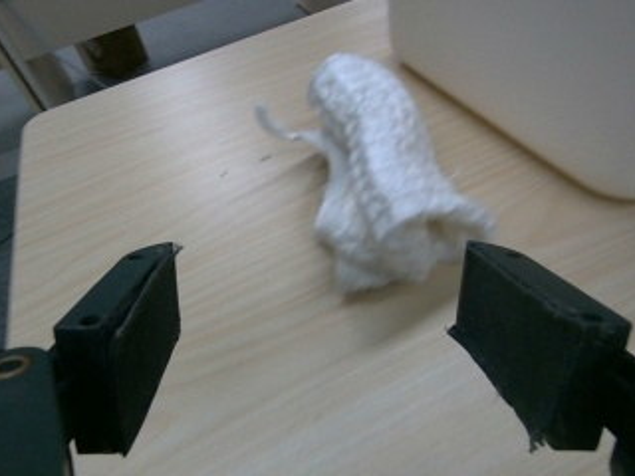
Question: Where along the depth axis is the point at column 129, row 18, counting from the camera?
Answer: Around 1.410 m.

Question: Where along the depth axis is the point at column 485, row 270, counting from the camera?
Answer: Around 0.093 m.

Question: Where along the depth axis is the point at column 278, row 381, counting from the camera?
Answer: Around 0.201 m.

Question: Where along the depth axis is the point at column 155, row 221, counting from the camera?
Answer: Around 0.282 m.

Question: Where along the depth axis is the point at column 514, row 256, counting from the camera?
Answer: Around 0.095 m.

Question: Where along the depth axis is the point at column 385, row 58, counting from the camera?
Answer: Around 0.384 m.

